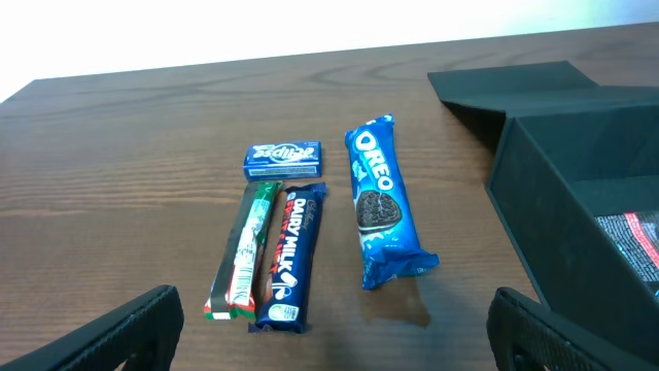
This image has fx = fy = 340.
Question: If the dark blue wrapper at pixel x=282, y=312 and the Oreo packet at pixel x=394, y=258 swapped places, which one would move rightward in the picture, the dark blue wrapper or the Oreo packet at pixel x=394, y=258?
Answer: The dark blue wrapper.

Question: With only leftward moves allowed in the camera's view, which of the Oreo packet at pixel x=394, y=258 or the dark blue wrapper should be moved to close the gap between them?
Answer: The Oreo packet.

